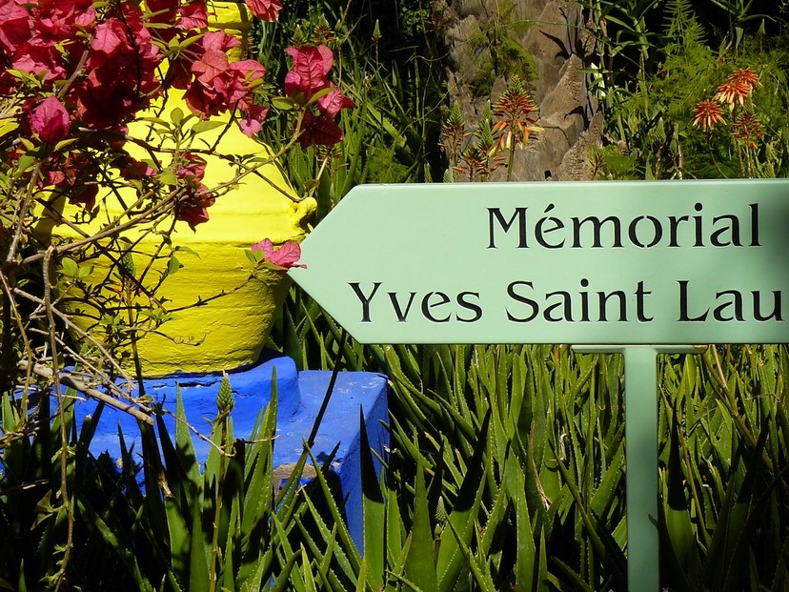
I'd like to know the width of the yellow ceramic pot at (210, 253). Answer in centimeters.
47.6 centimeters
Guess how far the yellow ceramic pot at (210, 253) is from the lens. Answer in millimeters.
3152 millimeters
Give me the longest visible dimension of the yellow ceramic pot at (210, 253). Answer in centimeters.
70.7 centimeters
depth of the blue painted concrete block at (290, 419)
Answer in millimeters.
3396 millimeters
